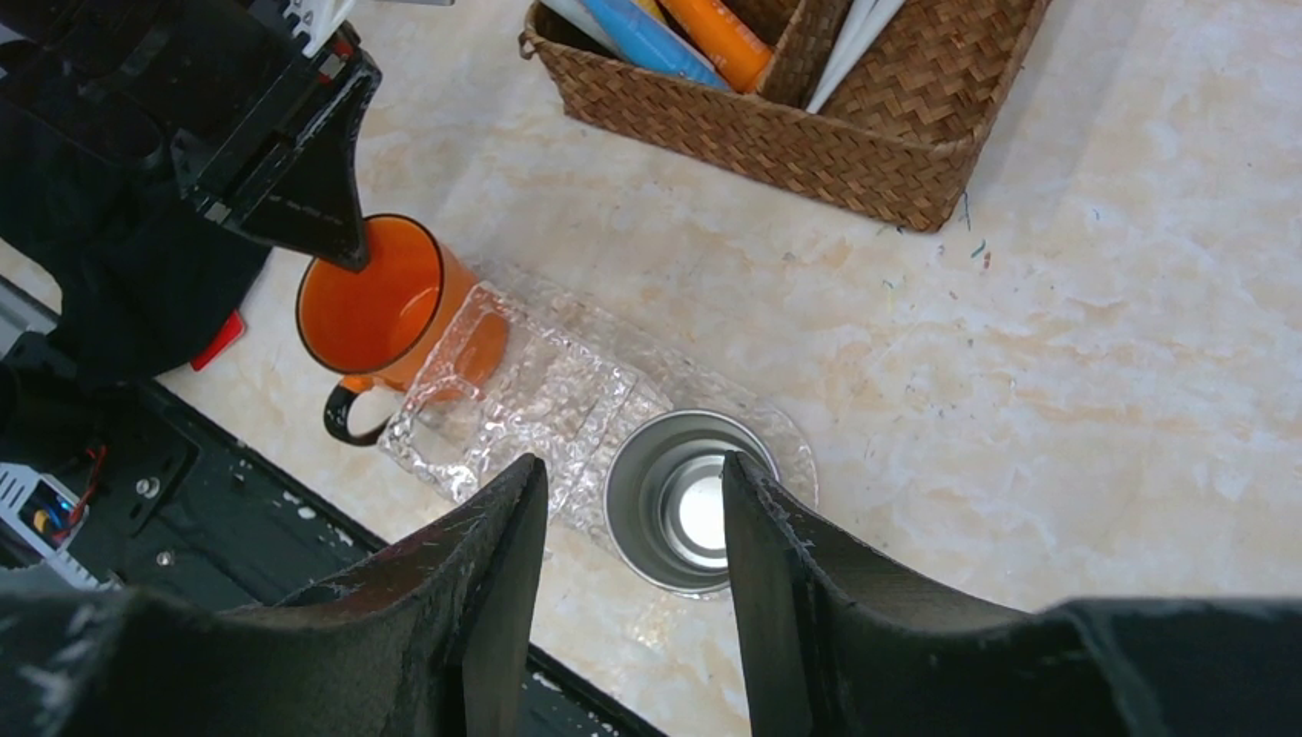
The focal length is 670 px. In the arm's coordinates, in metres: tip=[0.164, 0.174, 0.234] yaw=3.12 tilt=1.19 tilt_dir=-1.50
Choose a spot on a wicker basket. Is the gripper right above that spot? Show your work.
Wicker basket: at (874, 157)
Spot straight below the gripper: (730, 536)
Gap right in the picture ≈ 0.085 m
Gap up in the picture ≈ 0.178 m
Picture right, in the arm's axes = (cos(yaw), sin(yaw)) = (cos(3.12), sin(3.12)) = (-1.000, 0.022)
Picture up, in the arm's axes = (-sin(yaw), cos(yaw)) = (-0.022, -1.000)
Move = gap right × picture right + gap up × picture up = 0.085 × (-1.000, 0.022) + 0.178 × (-0.022, -1.000) = (-0.089, -0.176) m
Target = tip + move = (0.164, 0.174) + (-0.089, -0.176) = (0.075, -0.002) m
Length of the move = √((-0.089)² + (-0.176)²) = 0.197 m
Lined up (within 0.02 m)? 0.197 ≥ 0.02, so no
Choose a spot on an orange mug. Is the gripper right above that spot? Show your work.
Orange mug: at (376, 313)
Spot straight below the gripper: (730, 536)
Gap right in the picture ≈ -0.197 m
Gap up in the picture ≈ 0.126 m
Picture right, in the arm's axes = (cos(yaw), sin(yaw)) = (cos(3.12), sin(3.12)) = (-1.000, 0.022)
Picture up, in the arm's axes = (-sin(yaw), cos(yaw)) = (-0.022, -1.000)
Move = gap right × picture right + gap up × picture up = -0.197 × (-1.000, 0.022) + 0.126 × (-0.022, -1.000) = (0.194, -0.130) m
Target = tip + move = (0.164, 0.174) + (0.194, -0.130) = (0.358, 0.044) m
Length of the move = √(0.194² + (-0.130)²) = 0.234 m
Lined up (within 0.02 m)? 0.234 ≥ 0.02, so no
